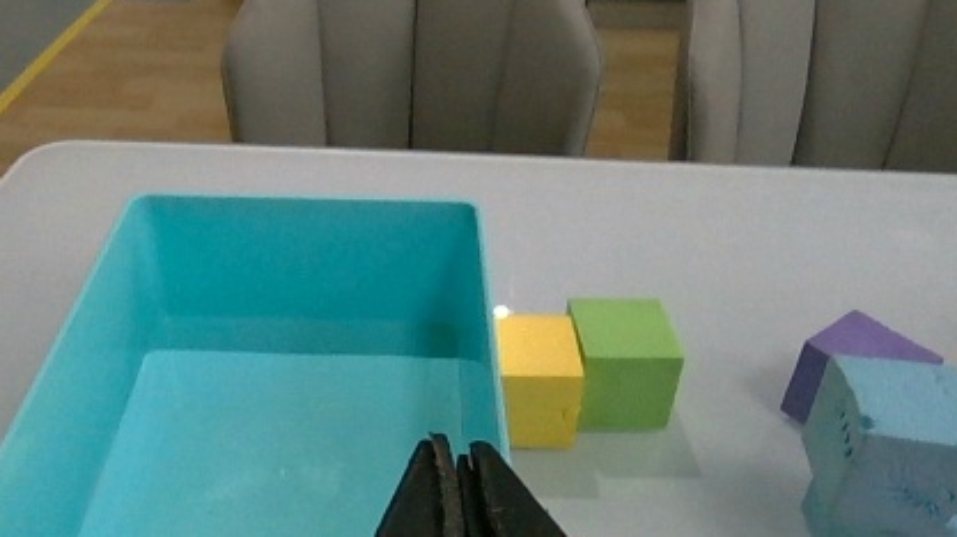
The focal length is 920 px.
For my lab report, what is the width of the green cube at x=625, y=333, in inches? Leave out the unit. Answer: 2.3
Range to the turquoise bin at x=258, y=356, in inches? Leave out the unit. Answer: 24.8
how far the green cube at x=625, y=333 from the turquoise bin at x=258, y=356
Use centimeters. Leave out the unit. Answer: 24.4
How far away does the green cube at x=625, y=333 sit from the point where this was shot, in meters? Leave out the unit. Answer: 0.552
